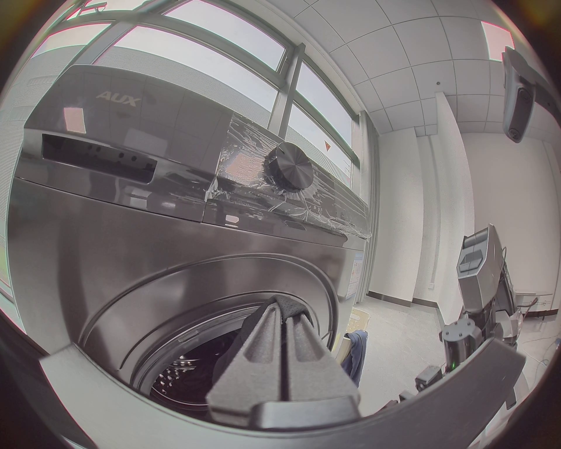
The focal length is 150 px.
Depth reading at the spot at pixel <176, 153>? 3.7 inches
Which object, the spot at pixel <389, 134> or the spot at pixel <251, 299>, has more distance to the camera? The spot at pixel <389, 134>
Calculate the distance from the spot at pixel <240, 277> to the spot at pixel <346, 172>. 83.7 inches
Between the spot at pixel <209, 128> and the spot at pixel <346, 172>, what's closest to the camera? The spot at pixel <209, 128>
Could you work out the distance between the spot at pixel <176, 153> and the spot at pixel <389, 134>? 125.4 inches
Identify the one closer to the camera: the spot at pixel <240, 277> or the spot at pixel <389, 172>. The spot at pixel <240, 277>
